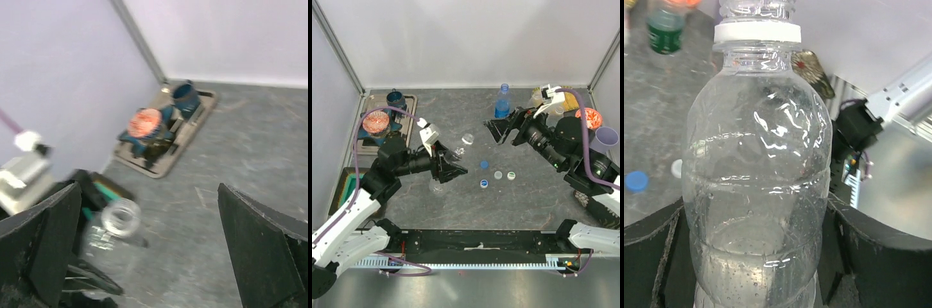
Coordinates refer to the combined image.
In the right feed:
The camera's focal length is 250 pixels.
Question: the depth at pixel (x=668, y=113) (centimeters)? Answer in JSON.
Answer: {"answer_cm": 47.6}

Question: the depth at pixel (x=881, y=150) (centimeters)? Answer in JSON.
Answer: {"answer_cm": 69.0}

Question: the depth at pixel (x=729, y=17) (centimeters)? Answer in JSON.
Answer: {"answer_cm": 8.2}

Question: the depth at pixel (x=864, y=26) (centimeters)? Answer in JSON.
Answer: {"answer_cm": 67.2}

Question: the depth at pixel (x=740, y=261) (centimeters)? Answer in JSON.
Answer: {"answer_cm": 8.4}

